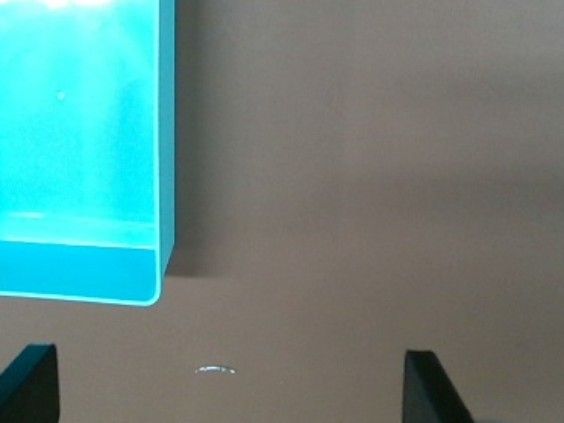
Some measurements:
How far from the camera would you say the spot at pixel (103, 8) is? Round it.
52 cm from the camera.

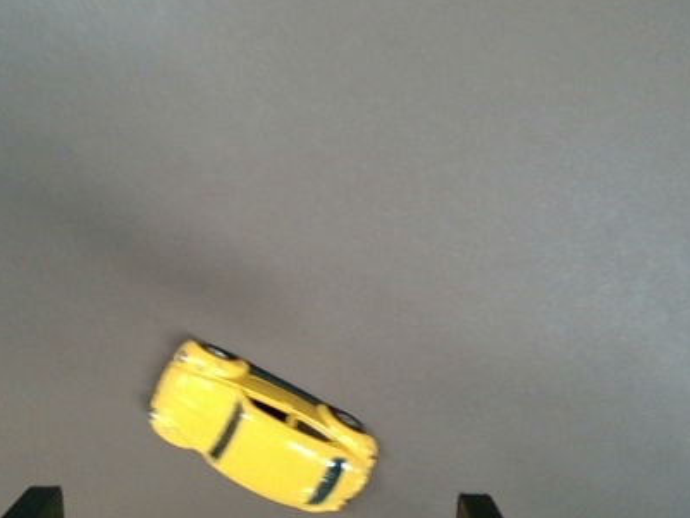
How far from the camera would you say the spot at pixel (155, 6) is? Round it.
29 cm from the camera.

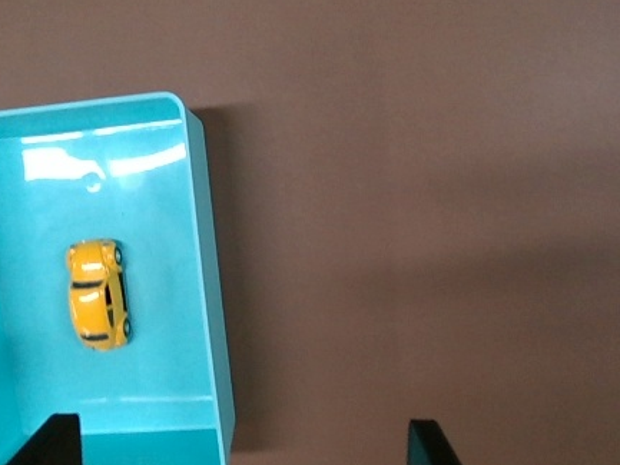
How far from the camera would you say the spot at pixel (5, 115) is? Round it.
41 cm from the camera.

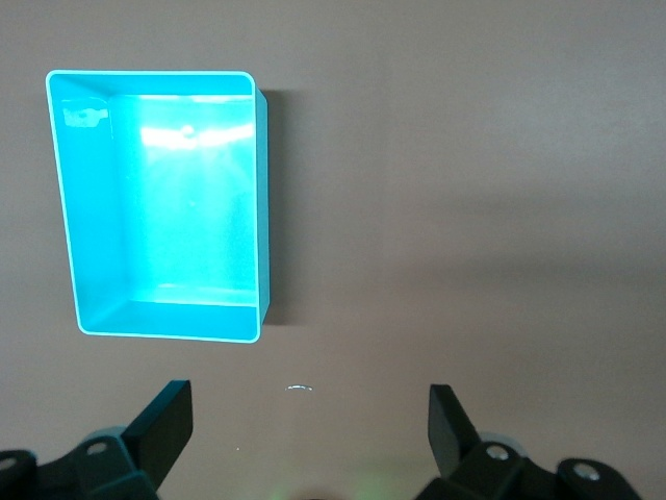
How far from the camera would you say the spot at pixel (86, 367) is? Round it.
64 cm from the camera.

